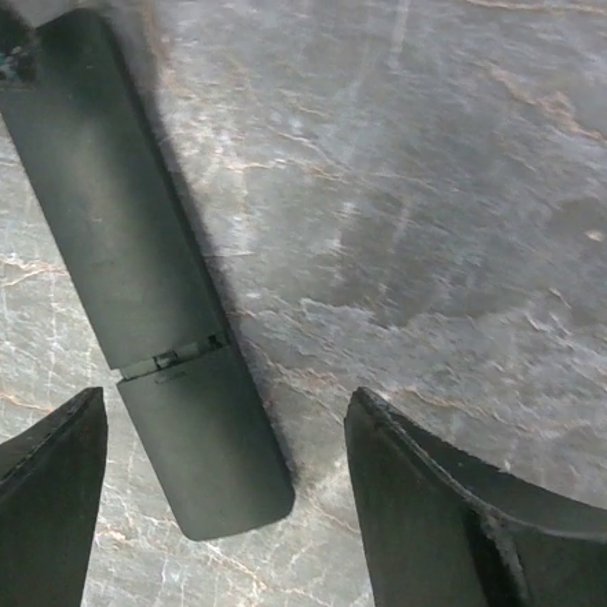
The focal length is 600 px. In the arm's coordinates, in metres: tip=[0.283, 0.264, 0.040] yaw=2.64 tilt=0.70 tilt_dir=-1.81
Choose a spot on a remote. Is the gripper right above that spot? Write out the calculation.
Remote: at (209, 454)
Going straight down, the gripper lands at: (244, 374)
Gap right in the image ≈ -0.009 m
Gap up in the image ≈ -0.025 m
Image right, in the arm's axes = (cos(yaw), sin(yaw)) = (cos(2.64), sin(2.64)) = (-0.877, 0.481)
Image up, in the arm's axes = (-sin(yaw), cos(yaw)) = (-0.481, -0.877)
Move = gap right × image right + gap up × image up = -0.009 × (-0.877, 0.481) + (-0.025) × (-0.481, -0.877) = (0.020, 0.018) m
New position = tip + move = (0.283, 0.264) + (0.020, 0.018) = (0.303, 0.282) m
Distance to move = √(0.020² + 0.018²) = 0.027 m
Lined up (within 0.02 m)? 0.027 ≥ 0.02, so no
